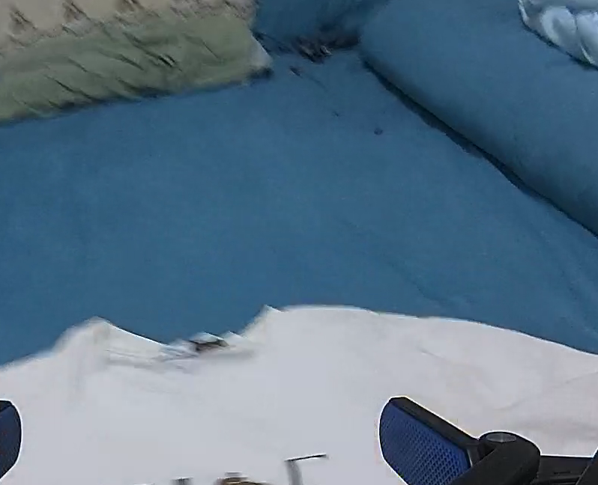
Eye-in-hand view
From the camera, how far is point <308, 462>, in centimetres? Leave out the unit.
36.6
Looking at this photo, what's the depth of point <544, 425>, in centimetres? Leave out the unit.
37.5
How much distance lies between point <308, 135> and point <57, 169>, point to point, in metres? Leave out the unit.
0.410
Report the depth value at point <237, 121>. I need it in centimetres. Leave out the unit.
97.4
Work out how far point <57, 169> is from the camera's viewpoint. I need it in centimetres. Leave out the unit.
81.9
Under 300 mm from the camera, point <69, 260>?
no
